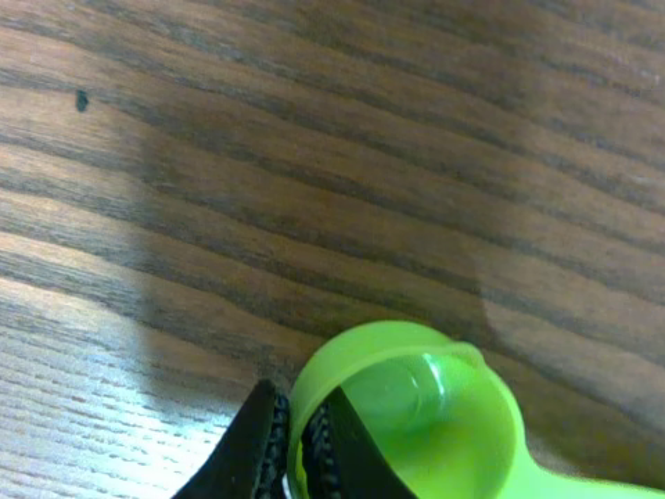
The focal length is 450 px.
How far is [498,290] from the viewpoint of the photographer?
10.9 cm

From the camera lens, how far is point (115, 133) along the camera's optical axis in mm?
96

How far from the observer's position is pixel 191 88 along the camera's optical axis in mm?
96

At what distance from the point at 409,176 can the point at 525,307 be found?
0.138ft

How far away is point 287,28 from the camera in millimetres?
96

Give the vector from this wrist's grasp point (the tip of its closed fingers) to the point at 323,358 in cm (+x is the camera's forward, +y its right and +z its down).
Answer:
(0.7, 0.6, -0.9)

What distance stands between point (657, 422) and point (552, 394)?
0.094ft

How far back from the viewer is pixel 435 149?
10.2 cm

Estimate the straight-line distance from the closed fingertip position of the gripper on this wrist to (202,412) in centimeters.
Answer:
2.8

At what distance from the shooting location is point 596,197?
107mm

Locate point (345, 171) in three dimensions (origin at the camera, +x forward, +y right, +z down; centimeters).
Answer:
(10.1, 0.3, -1.8)

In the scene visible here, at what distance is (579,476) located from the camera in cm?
11.8

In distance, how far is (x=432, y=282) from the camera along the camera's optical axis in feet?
0.351

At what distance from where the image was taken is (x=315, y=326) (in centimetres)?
10.7

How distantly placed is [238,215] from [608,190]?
0.085 meters

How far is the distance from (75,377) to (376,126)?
0.092 meters

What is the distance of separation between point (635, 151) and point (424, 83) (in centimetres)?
5.1

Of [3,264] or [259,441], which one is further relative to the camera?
[3,264]

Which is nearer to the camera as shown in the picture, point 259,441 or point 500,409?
point 259,441

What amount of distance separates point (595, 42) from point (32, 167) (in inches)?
5.00

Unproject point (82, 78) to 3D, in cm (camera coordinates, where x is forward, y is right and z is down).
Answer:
(9.4, -5.4, -3.7)

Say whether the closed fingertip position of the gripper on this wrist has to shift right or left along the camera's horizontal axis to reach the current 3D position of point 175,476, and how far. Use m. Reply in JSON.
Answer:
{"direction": "left", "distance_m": 0.032}

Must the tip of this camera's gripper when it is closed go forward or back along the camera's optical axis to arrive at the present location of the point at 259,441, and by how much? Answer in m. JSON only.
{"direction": "back", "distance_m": 0.026}

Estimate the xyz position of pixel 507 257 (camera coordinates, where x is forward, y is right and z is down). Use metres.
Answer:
(0.108, 0.041, 0.002)

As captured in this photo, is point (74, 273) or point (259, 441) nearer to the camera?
point (259, 441)
